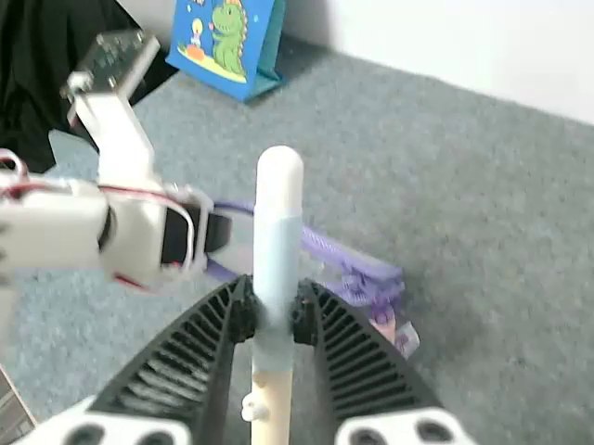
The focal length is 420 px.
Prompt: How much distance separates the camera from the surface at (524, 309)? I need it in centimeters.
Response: 36.9 centimeters

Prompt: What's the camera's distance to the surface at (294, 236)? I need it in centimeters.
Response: 11.8 centimeters

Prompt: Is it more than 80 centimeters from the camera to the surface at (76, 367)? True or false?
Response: false

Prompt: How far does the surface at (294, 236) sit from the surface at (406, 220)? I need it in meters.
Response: 0.354 meters

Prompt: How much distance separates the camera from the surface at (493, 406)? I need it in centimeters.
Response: 32.9 centimeters

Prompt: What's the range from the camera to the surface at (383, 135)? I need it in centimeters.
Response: 54.2 centimeters

